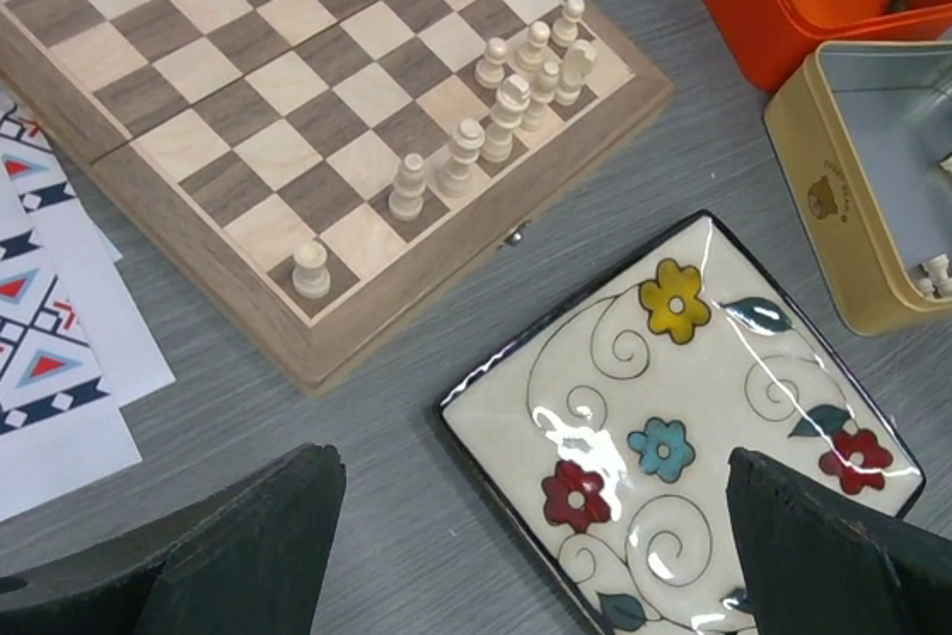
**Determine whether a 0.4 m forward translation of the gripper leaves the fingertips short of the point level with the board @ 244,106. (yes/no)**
no

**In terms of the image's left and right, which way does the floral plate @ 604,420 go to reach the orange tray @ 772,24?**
right

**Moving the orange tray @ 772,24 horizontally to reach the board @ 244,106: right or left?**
left

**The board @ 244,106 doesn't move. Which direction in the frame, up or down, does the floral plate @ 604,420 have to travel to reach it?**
up

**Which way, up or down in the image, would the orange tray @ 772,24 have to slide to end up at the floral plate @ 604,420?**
down

